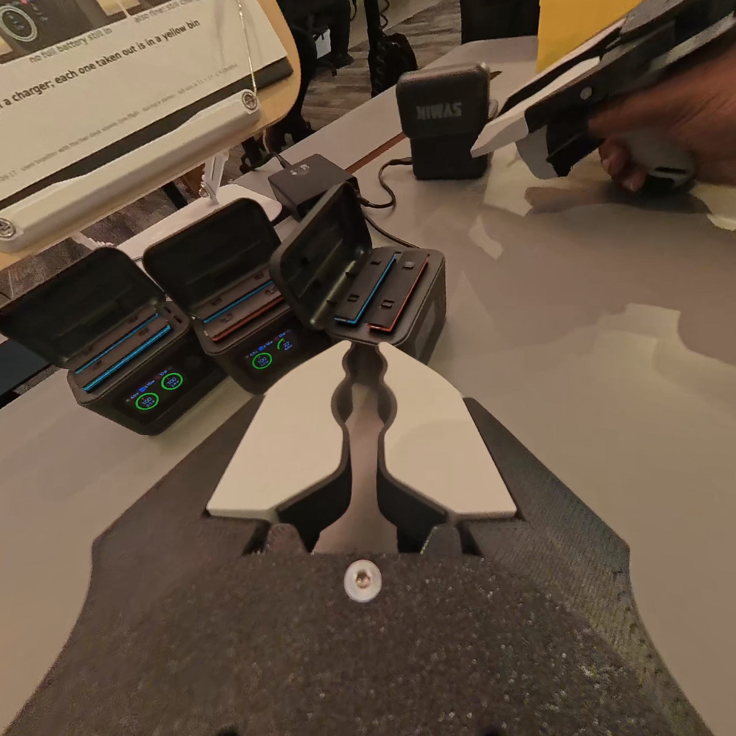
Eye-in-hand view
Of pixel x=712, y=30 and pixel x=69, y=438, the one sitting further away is pixel x=69, y=438.
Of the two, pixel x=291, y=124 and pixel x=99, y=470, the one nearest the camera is pixel x=99, y=470.
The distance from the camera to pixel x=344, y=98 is 116.0 in.
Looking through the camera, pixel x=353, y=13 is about 148.9 in away.
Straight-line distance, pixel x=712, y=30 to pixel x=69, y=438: 17.8 in.
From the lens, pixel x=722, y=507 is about 4.9 in away.
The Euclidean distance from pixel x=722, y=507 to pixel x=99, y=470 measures 13.0 in.
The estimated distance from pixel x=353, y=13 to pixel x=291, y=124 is 130.2 in.
